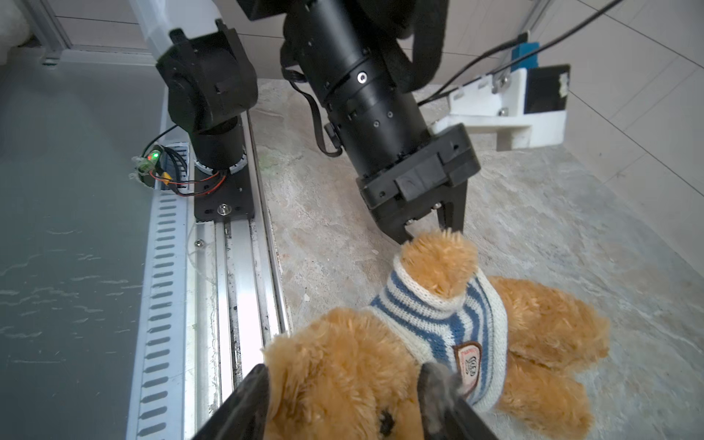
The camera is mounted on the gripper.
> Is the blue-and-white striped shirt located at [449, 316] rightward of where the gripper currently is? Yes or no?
Yes
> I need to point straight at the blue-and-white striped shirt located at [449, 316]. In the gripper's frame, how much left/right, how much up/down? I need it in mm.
75 millimetres right, 30 millimetres down.
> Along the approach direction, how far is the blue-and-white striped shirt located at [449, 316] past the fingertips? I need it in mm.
61 millimetres forward.
